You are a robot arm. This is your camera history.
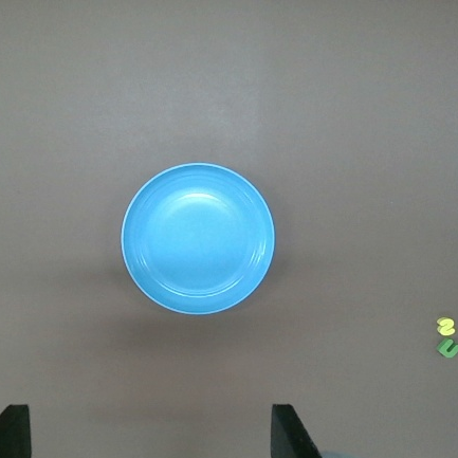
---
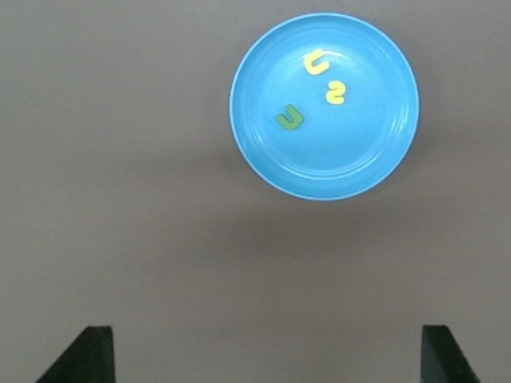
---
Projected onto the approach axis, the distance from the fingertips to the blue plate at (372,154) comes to 407 mm.
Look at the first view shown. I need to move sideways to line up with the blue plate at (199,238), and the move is 38 mm to the right.
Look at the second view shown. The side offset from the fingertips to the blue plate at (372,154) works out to 86 mm to the right.
